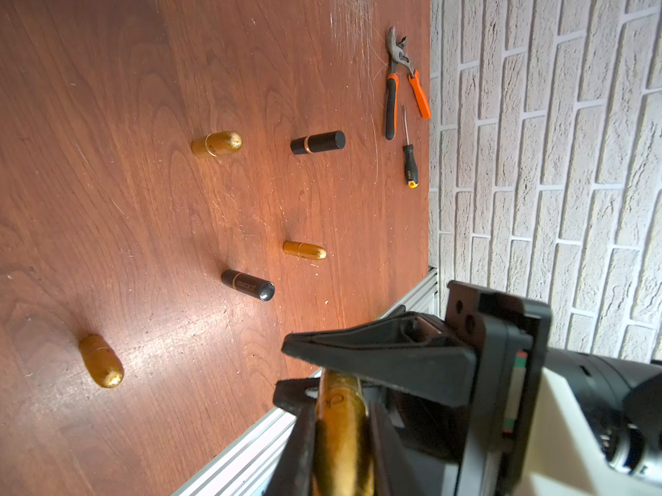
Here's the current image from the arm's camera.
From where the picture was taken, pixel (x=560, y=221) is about 590 mm away.
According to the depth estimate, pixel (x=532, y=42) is 553 mm from the camera.
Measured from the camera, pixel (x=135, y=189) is 269 mm away.
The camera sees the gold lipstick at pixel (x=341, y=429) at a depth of 78 mm.
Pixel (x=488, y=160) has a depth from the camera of 658 mm.
